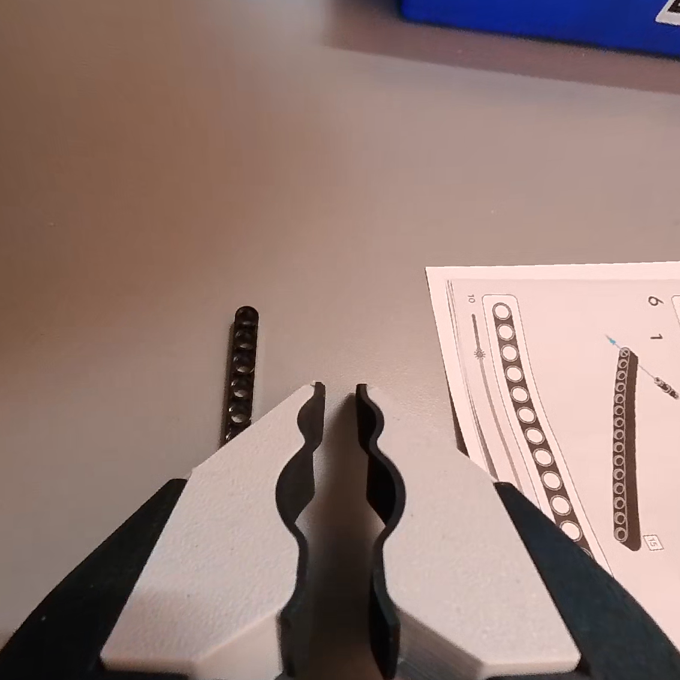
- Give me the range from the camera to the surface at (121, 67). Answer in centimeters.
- 20 cm
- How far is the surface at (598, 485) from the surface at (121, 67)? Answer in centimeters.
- 22 cm
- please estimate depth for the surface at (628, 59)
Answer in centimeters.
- 25 cm
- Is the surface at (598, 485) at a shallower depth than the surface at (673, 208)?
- Yes
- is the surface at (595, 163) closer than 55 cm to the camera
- Yes
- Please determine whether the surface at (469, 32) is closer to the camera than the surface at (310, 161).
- No
